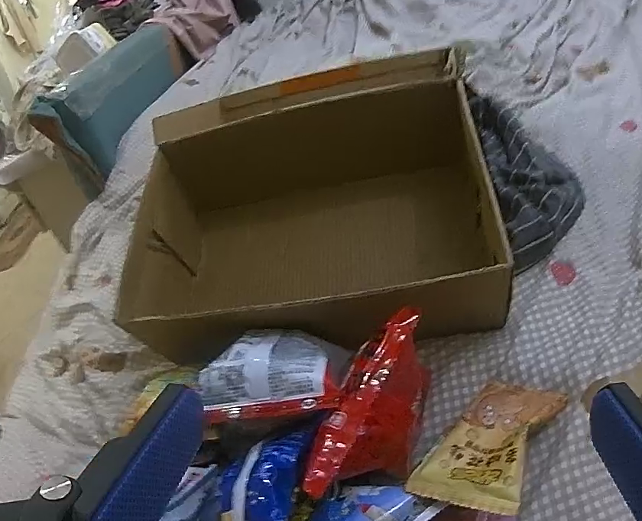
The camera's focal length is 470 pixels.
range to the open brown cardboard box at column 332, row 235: 43.9 centimeters
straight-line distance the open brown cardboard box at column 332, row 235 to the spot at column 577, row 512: 31.2 centimeters
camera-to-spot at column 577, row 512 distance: 20.8 centimeters
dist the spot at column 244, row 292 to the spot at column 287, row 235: 6.9 centimeters
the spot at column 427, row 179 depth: 43.8 centimeters
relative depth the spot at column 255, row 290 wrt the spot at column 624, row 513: 23.7 centimeters
